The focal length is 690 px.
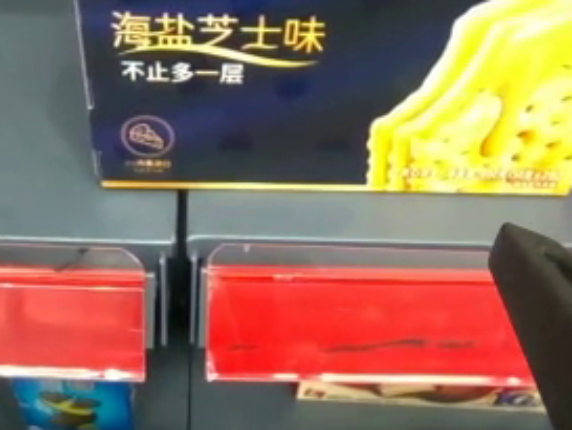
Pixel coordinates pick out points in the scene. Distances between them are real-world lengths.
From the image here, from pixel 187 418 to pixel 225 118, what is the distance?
16.82 inches

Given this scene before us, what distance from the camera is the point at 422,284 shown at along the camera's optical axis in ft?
0.713

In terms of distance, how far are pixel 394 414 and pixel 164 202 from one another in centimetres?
43.8

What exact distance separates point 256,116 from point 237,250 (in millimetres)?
42

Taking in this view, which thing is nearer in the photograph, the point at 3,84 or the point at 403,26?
the point at 403,26

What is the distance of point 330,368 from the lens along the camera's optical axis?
22.3cm

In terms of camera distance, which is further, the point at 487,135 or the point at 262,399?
the point at 262,399

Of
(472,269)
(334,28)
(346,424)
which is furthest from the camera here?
(346,424)

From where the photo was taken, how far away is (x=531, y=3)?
0.192 m

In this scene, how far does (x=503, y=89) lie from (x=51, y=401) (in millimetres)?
428

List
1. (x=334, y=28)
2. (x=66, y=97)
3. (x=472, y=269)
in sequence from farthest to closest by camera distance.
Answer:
1. (x=66, y=97)
2. (x=472, y=269)
3. (x=334, y=28)

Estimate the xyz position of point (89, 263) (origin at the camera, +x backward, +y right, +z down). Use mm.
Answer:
(-210, -63, 15)

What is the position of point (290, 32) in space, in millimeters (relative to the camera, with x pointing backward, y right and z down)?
(-192, 0, -50)

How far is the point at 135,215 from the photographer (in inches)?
8.70

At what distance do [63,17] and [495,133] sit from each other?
0.184m

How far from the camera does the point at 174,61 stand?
0.196m

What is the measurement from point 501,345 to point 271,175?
0.091 metres

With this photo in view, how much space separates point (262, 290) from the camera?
0.213 m

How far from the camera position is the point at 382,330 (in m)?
0.221

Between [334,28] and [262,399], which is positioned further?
[262,399]

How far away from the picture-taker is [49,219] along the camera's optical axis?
0.216 m

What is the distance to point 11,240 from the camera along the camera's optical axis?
20.9 cm

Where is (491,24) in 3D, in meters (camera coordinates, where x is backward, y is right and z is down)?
(-0.196, 0.053, -0.050)
